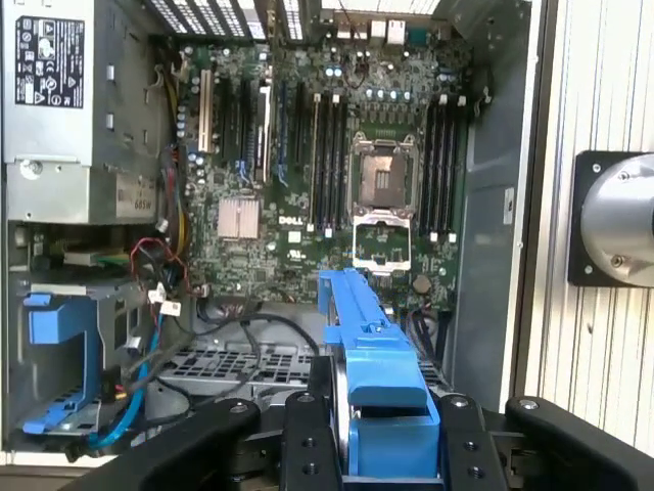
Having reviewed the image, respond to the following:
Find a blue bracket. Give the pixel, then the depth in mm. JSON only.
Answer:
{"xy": [56, 327], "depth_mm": 322}

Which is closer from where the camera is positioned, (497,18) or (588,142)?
(497,18)

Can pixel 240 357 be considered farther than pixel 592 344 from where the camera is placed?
No

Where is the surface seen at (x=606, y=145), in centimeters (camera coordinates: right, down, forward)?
(34.1, -12.8, 48.8)

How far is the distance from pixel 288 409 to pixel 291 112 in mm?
399

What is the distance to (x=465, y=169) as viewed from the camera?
46.2 centimetres

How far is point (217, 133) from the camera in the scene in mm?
447

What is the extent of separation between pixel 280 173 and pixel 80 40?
208mm

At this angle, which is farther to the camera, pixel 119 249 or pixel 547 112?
pixel 119 249

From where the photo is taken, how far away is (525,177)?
0.32m

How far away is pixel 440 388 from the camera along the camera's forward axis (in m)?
0.40

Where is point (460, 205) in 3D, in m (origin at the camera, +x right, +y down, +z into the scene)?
(0.152, -0.053, 0.460)

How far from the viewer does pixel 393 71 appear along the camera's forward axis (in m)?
0.45

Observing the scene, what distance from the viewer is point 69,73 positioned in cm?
30.2

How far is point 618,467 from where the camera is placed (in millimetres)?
84

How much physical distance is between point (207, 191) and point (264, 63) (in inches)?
6.13

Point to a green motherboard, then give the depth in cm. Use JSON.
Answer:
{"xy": [308, 184], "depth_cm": 45.7}

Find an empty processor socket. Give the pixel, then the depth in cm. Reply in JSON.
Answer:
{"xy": [380, 169], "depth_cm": 45.6}

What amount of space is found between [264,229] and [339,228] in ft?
0.28

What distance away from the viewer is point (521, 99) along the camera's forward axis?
323 mm
